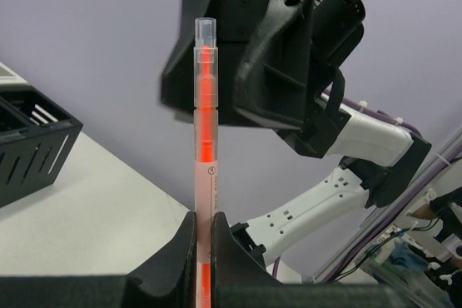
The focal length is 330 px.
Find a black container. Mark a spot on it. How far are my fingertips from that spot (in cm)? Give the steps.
Where the fingertips would meet: pixel (204, 236), depth ≈ 14.8 cm
Black container: pixel (12, 138), depth ≈ 38.7 cm
Forward = object depth - fingertip depth = 38.7 - 14.8 = 23.9 cm
Right of the fingertips ≈ -24.4 cm
Down from the fingertips ≈ -7.8 cm
Straight-line distance = sqrt(forward^2 + right^2 + down^2) = sqrt(23.9^2 + (-24.4)^2 + (-7.8)^2) = 35.0 cm
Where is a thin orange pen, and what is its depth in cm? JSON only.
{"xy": [205, 52], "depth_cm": 13.0}
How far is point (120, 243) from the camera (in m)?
0.549
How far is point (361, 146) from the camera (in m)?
0.404
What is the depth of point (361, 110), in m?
0.375
